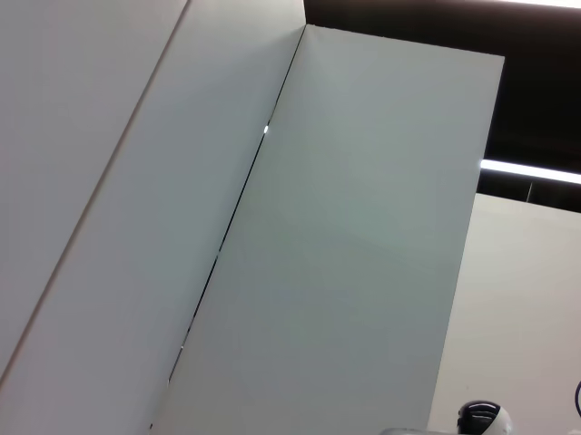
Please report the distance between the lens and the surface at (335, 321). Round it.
86 cm.
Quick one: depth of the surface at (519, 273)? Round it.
305 cm.
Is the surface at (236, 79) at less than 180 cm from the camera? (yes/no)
Yes.
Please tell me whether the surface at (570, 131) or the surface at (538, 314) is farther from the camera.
The surface at (570, 131).
